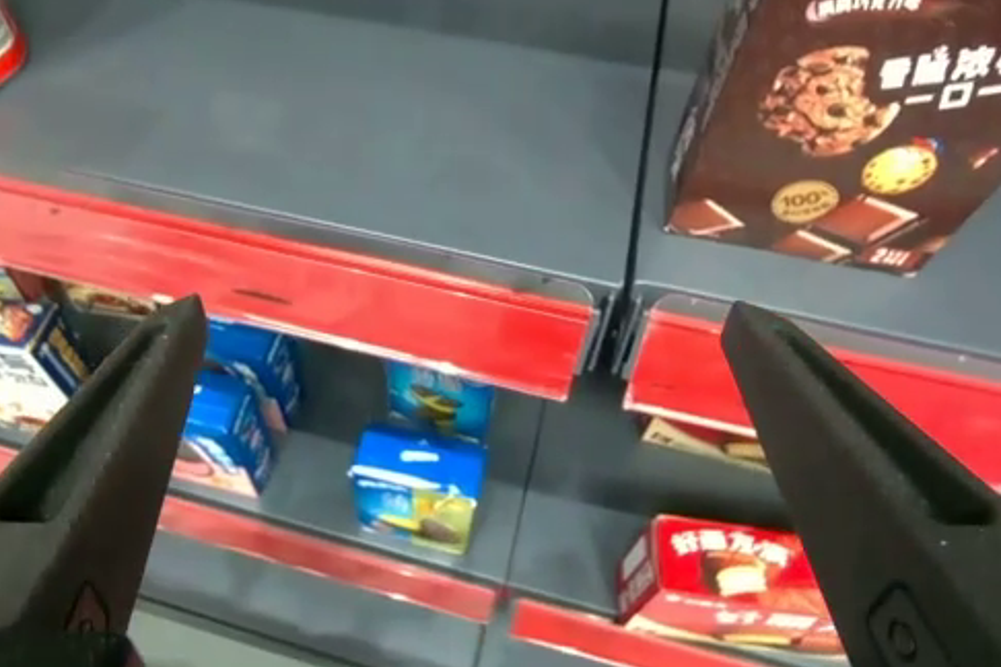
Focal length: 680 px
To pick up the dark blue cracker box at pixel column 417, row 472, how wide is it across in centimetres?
9.3
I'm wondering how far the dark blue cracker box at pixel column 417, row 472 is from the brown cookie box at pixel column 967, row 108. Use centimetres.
37.0
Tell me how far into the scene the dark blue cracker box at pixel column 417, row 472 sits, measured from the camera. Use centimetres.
48.0
